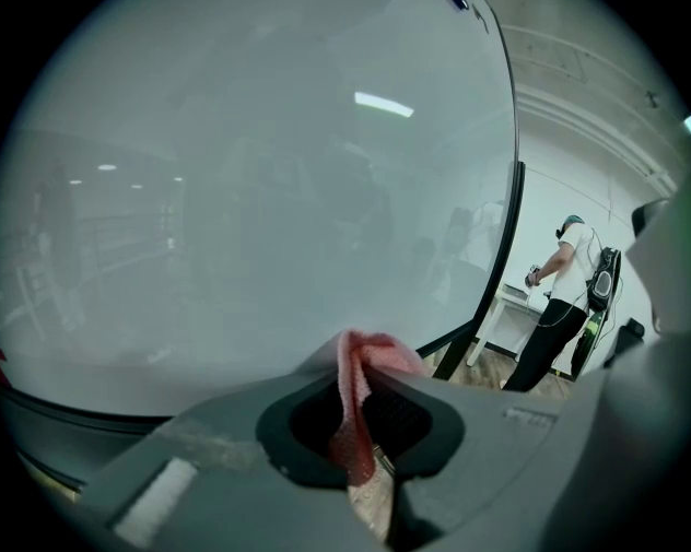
Q: Estimate the camera's range to the point at (465, 375).
A: about 1113 millimeters
Q: Need to know how much deeper the point at (485, 379) is than the point at (360, 345).
A: about 955 millimeters
Q: Which of these is closer to the viewer: the point at (340, 392) or the point at (378, 343)?
A: the point at (340, 392)
Q: What's the distance from my viewpoint to the point at (437, 396)?
A: about 57 millimeters
Q: What is the depth value of the point at (489, 357)?
A: about 1310 millimeters
